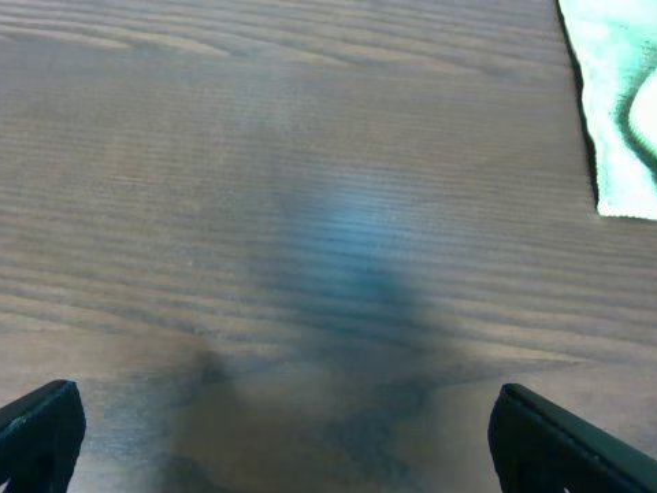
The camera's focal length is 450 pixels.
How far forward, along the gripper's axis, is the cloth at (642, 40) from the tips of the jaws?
Close to 26.2 cm.
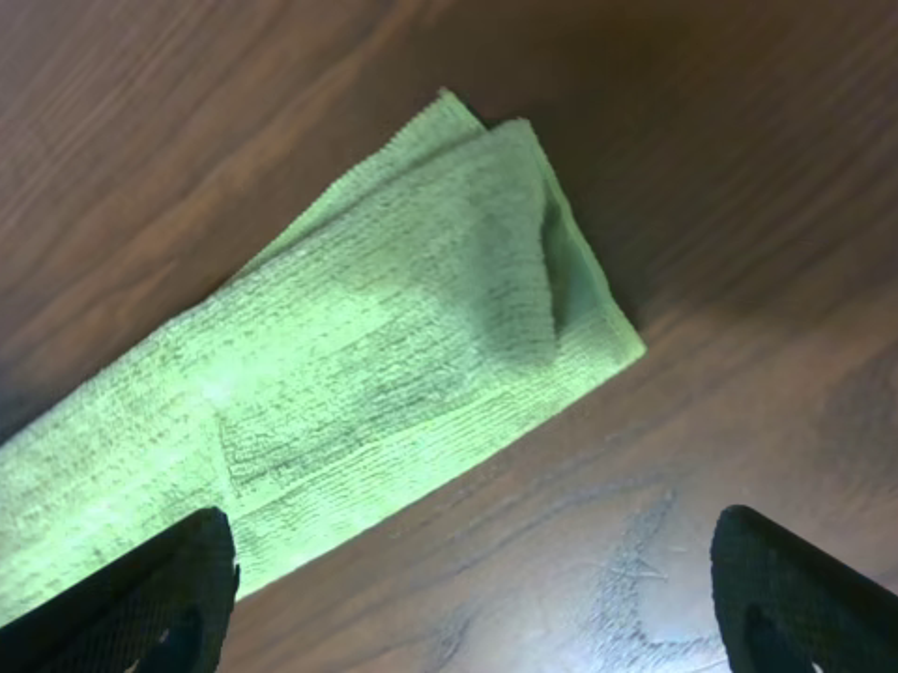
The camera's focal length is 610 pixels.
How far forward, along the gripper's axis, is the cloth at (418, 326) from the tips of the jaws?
Close to 10.5 cm.
